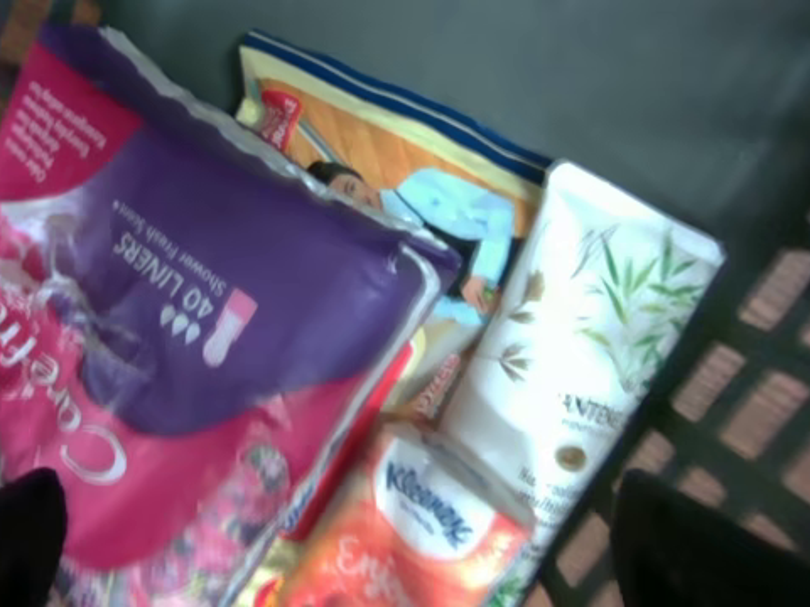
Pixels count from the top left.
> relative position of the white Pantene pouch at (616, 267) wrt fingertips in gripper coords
3.8 inches right, 0.1 inches up and 3.9 inches forward in the hand's frame.
